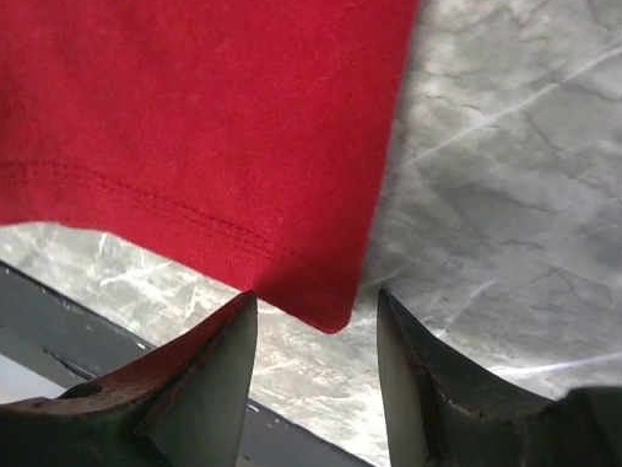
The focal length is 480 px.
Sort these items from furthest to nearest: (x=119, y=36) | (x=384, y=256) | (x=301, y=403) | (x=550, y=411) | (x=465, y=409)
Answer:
(x=301, y=403) → (x=384, y=256) → (x=119, y=36) → (x=465, y=409) → (x=550, y=411)

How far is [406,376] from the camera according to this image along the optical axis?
0.087 meters

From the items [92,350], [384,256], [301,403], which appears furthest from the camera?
[92,350]

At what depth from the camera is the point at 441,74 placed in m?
0.094

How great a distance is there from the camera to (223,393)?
107 millimetres

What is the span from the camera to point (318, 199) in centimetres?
12.4

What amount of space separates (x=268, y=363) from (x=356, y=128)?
0.421 ft

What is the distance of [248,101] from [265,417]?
18.0cm

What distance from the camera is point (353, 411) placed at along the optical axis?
0.205 metres

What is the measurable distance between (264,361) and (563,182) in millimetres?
144

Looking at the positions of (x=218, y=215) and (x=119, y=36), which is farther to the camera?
(x=218, y=215)

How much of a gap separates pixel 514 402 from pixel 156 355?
0.220 ft

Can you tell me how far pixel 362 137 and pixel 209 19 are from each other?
1.59 inches

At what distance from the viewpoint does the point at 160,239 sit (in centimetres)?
15.8

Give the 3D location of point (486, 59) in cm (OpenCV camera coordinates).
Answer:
(3.3, -3.2, 8.9)

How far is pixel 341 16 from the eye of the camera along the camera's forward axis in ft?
0.299

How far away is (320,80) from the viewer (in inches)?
4.01

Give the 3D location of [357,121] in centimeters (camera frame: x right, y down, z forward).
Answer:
(1.0, -2.4, 10.5)

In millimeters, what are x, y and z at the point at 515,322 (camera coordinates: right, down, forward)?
(58, 25, 132)

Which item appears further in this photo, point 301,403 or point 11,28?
point 301,403

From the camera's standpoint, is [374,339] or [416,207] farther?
[374,339]

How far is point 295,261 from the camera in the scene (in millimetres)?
142

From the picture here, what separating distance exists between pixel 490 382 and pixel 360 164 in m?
0.056
